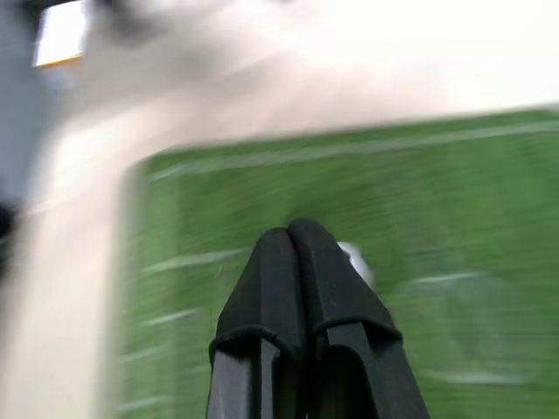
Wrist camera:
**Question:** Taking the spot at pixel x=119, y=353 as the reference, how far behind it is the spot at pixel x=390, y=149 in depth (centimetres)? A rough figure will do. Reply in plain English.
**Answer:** The range offset of the spot at pixel x=390, y=149 beyond the spot at pixel x=119, y=353 is 4 cm.

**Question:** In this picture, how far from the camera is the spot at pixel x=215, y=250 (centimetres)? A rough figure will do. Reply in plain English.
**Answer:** Measured from the camera, the spot at pixel x=215, y=250 is 12 cm away.

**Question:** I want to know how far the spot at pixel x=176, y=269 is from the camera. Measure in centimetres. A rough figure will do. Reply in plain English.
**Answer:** The camera is separated from the spot at pixel x=176, y=269 by 12 cm.

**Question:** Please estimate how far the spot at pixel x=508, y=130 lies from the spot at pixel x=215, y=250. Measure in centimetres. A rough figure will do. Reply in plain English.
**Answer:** Straight-line distance, the spot at pixel x=508, y=130 to the spot at pixel x=215, y=250: 14 cm.

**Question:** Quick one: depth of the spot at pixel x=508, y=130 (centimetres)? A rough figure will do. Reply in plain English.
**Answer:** The camera sees the spot at pixel x=508, y=130 at a depth of 16 cm.

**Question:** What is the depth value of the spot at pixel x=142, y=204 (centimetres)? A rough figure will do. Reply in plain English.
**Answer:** In this image, the depth of the spot at pixel x=142, y=204 is roughly 14 cm.

